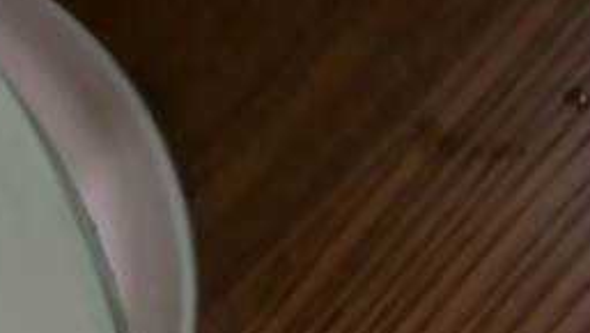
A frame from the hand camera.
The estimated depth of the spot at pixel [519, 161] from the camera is 0.213m.
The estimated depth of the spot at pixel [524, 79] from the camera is 0.213m.
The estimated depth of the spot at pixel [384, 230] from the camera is 0.211m.
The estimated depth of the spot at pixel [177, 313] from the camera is 0.207m.
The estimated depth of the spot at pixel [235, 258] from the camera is 0.209m.
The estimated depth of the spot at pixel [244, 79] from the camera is 0.208m.
